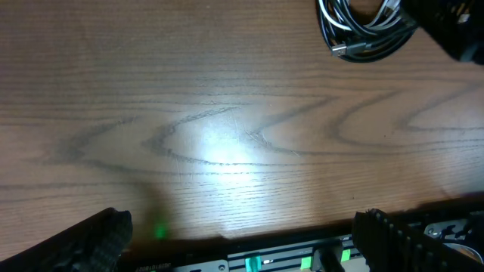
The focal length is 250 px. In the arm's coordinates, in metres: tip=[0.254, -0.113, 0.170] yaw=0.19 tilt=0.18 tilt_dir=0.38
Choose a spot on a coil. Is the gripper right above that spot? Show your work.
Coil: pixel (363, 30)
Spot straight below the gripper: (212, 98)
Error right in the image ≈ 0.145 m
Error up in the image ≈ 0.069 m
Image right, in the arm's axes = (cos(yaw), sin(yaw)) = (cos(0.19), sin(0.19)) = (0.982, 0.189)
Image up, in the arm's axes = (-sin(yaw), cos(yaw)) = (-0.189, 0.982)
Move = error right × image right + error up × image up = 0.145 × (0.982, 0.189) + 0.069 × (-0.189, 0.982) = (0.129, 0.095) m
Target = tip + move = (0.254, -0.113) + (0.129, 0.095) = (0.383, -0.018) m
Length of the move = √(0.129² + 0.095²) = 0.160 m
Lined up (within 0.02 m)? 0.160 ≥ 0.02, so no
